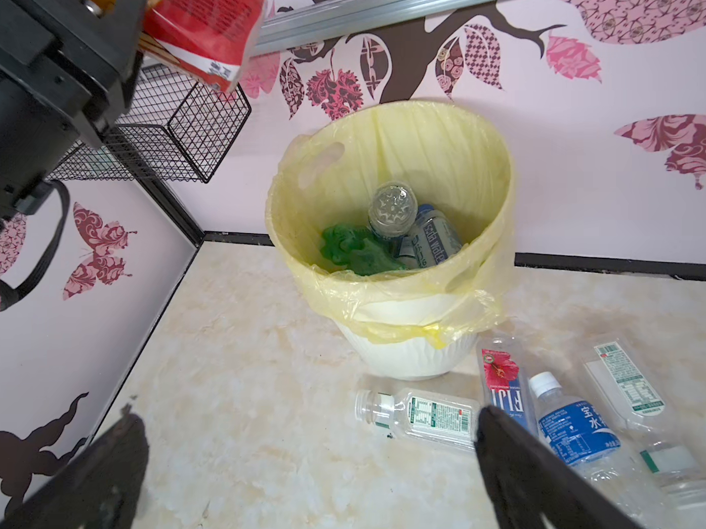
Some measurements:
Which wording, closer to or farther from, turns 'the red label @ (x=201, y=13) is ___ the lens than the green bottle @ (x=351, y=252)' into an incorrect statement? -> farther from
From the camera's view, which side of the green bottle @ (x=351, y=252) faces away from the red label @ (x=201, y=13), right or left, so a sideways reach there won't hit the red label @ (x=201, y=13)? -> right
With a horizontal ruler's zero at the left edge of the photo, which has the larger reading, the green bottle @ (x=351, y=252) or the red label @ (x=201, y=13)? -> the green bottle
A scan reads the image's pixels row by row starting from the bottom. Which does it reach first, the green bottle @ (x=351, y=252) or the red label @ (x=201, y=13)? -> the green bottle
If the arm drove the camera straight at either of the green bottle @ (x=351, y=252) or the red label @ (x=201, y=13) at the same speed, which would leave less time to stop before impact? -> the red label
